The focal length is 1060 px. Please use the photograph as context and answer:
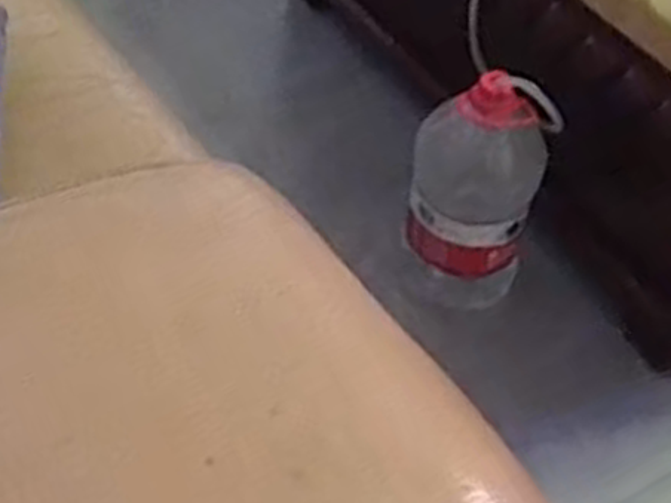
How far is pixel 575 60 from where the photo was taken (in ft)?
4.480

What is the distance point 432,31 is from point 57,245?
1010 mm

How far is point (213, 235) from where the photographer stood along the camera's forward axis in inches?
29.24

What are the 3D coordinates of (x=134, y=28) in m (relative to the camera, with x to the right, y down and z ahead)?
(-0.416, -0.460, 2.171)

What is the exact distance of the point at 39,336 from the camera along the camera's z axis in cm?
63.7

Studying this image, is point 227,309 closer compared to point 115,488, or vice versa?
point 115,488

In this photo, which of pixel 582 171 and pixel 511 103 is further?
pixel 582 171

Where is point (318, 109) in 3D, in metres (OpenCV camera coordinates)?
(-0.033, -0.276, 2.047)

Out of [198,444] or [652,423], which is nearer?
[198,444]

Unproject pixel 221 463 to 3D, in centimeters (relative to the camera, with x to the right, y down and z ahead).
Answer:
(-6.3, 11.7, 59.4)

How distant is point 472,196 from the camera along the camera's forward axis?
138.1 cm

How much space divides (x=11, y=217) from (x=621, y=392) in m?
0.945

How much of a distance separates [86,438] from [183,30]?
164.6 centimetres

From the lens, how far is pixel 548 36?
139.0cm

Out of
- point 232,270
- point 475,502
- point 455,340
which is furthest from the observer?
point 455,340

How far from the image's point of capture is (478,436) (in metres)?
0.714

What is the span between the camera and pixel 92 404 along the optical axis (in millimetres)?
607

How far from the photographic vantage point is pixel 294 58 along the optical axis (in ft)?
6.718

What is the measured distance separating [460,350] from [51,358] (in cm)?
94.1

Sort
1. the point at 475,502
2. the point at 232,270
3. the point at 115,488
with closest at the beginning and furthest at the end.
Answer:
the point at 115,488, the point at 475,502, the point at 232,270

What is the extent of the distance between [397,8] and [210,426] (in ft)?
3.966

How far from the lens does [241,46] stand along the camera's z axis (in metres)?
2.094
